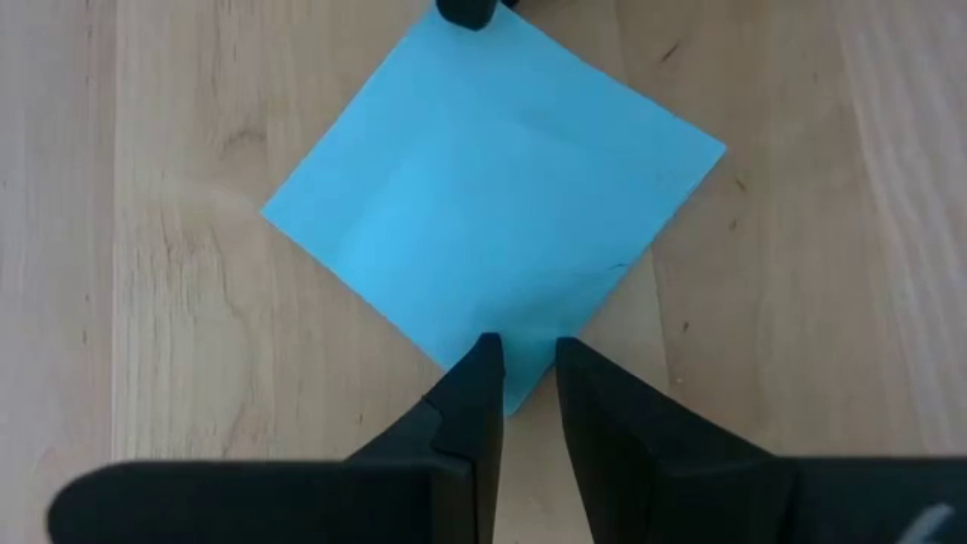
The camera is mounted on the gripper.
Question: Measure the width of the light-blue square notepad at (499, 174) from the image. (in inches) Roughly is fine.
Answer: It measures about 3 inches.

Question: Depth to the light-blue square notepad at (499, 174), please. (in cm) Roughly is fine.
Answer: It's about 10 centimeters away.

